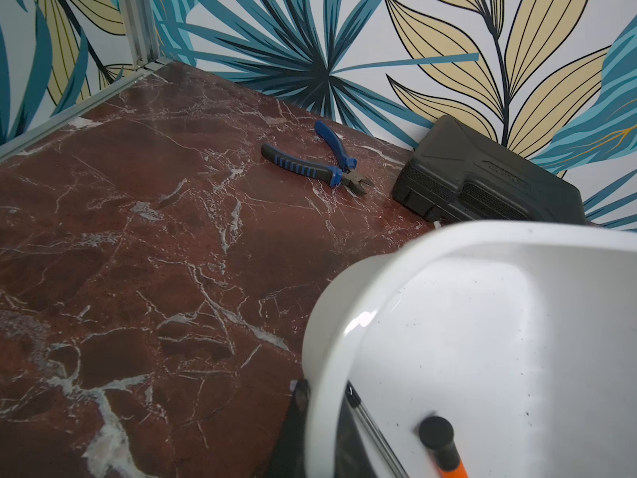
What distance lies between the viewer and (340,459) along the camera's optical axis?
0.062 metres

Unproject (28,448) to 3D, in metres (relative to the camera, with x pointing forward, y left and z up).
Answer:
(0.152, 0.165, -0.111)

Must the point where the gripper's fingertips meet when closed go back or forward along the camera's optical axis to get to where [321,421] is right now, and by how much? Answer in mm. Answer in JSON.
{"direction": "back", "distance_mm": 29}

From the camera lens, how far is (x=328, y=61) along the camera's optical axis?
426mm

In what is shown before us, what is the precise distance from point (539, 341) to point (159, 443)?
0.753 ft

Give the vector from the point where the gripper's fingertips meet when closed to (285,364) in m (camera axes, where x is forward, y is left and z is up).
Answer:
(0.117, 0.026, -0.043)

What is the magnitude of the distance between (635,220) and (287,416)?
0.737 m

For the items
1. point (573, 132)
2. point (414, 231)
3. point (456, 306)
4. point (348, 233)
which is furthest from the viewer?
point (573, 132)

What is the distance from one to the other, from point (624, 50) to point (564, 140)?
11.6 cm

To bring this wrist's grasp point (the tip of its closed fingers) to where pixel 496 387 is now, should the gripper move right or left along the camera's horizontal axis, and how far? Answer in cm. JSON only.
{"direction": "right", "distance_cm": 10.0}

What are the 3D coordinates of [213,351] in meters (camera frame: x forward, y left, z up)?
(0.205, 0.080, -0.080)

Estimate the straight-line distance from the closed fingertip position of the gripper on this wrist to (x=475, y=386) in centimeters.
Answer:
10.5

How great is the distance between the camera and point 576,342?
0.442 ft

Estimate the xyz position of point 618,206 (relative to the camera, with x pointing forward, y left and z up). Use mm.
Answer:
(487, -545, 56)

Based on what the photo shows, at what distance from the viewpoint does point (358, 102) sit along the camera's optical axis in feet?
1.503

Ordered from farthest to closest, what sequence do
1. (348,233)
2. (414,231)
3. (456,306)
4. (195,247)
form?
(414,231)
(348,233)
(195,247)
(456,306)

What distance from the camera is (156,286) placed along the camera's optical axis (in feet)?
0.729

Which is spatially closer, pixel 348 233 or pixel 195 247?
pixel 195 247

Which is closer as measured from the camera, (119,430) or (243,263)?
(119,430)

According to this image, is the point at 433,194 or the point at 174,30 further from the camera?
the point at 174,30

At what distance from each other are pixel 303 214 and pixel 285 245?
5.0 centimetres

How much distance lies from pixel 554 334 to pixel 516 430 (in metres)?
0.057

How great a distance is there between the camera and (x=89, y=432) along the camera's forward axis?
16.2 centimetres

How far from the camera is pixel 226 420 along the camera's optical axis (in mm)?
183

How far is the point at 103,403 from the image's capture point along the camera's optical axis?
172 millimetres

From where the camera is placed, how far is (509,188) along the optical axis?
1.112 ft

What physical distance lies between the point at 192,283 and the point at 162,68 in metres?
0.371
